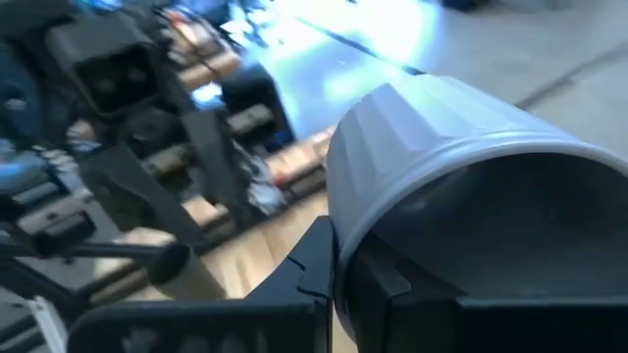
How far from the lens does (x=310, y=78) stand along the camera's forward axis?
3.062 metres

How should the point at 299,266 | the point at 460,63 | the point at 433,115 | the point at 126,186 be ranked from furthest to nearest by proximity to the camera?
the point at 460,63
the point at 126,186
the point at 433,115
the point at 299,266

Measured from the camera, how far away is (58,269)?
575mm

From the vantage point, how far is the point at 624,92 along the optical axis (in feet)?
5.963

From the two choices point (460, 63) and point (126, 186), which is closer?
point (126, 186)

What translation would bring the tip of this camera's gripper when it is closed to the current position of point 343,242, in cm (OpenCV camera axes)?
(-0.2, -0.1, -2.5)

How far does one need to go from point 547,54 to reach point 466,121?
9.486 ft

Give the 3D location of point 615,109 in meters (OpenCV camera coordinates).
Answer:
(1.683, -0.375, 1.751)

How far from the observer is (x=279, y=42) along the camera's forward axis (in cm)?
395.8

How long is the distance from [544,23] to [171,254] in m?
3.291

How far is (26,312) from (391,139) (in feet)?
2.872

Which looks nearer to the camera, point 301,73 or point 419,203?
point 419,203

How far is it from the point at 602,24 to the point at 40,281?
11.289 feet

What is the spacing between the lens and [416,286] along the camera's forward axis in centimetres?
6.2

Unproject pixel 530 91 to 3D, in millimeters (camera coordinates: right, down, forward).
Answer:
(1423, -557, 2059)

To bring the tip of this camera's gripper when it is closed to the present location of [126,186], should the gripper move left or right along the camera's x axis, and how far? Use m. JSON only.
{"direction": "left", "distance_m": 0.119}

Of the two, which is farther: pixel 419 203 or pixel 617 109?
pixel 617 109

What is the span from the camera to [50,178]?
0.609ft

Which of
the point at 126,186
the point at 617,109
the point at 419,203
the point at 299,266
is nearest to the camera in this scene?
the point at 299,266

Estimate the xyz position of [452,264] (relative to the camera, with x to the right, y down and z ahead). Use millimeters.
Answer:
(58, 36, 131)

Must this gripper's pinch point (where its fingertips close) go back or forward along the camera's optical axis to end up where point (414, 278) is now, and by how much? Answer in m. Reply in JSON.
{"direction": "back", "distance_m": 0.044}

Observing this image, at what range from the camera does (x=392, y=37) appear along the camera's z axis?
3189 millimetres

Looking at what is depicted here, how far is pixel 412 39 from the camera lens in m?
3.035

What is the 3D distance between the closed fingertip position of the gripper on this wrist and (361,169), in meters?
0.026

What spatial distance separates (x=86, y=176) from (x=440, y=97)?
19.4cm

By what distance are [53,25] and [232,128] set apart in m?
0.121

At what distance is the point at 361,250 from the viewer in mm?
80
